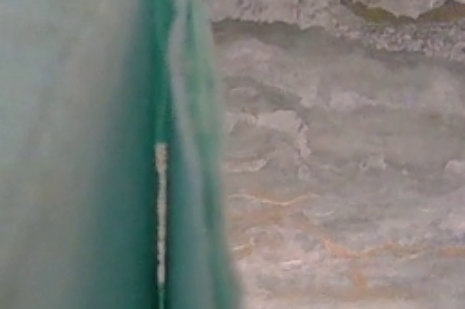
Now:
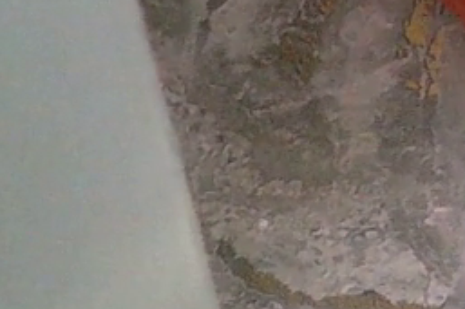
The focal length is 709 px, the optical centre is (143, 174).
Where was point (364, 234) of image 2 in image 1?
out of view
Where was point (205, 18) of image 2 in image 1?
out of view
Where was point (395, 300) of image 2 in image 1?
out of view
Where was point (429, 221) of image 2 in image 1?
out of view
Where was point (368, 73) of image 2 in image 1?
out of view
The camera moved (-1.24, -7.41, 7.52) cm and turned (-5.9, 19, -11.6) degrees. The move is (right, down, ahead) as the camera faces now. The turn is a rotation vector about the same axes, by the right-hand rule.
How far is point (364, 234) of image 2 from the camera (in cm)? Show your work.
In image 1: out of view, so can't triangulate
Estimated depth ~ 11.5 cm
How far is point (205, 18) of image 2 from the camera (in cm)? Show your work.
In image 1: out of view, so can't triangulate
Estimated depth ~ 9.9 cm
